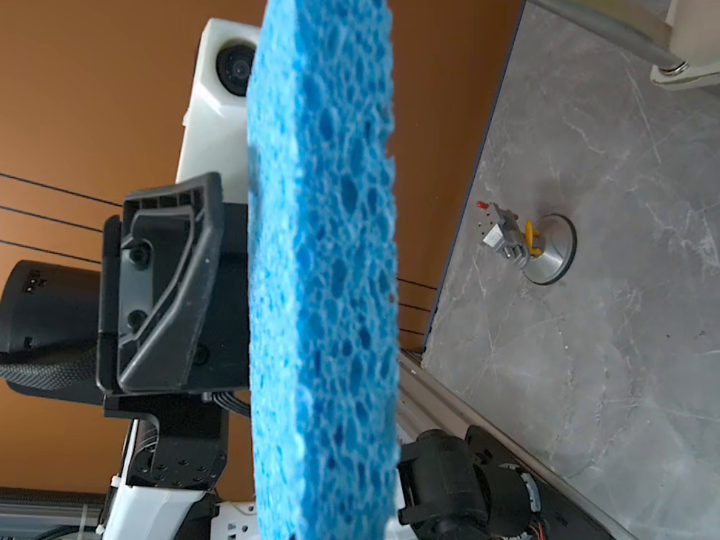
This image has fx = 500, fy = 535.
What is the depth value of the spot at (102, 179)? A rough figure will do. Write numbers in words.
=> Sixty centimetres.
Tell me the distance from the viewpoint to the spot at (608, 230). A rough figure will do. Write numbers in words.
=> Fifty-one centimetres.
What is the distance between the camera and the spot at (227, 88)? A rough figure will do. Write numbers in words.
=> Twenty-one centimetres.
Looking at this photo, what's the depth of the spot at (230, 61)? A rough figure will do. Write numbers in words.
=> Twenty-one centimetres.
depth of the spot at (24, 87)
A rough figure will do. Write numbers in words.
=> Fifty-five centimetres.
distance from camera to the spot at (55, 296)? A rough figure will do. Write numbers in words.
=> Twenty-three centimetres.
